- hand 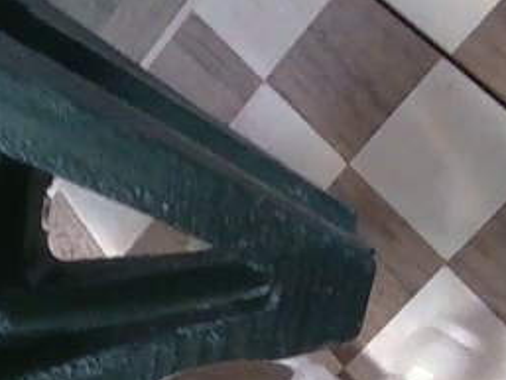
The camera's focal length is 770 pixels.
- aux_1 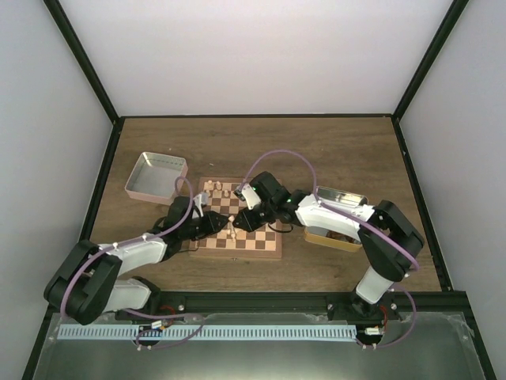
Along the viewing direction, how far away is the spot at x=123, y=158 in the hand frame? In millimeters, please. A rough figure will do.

Its depth is about 99 mm.

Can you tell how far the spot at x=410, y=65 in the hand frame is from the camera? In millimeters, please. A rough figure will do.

It's about 164 mm away.

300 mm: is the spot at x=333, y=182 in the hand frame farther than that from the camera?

No

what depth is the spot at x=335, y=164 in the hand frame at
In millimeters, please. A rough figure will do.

It's roughly 168 mm from the lens.

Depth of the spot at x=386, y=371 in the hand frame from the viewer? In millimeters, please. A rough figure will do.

151 mm or so.

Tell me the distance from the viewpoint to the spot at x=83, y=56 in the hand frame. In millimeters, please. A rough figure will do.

Roughly 129 mm from the viewpoint.

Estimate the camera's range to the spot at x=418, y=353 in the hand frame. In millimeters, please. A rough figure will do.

149 mm.

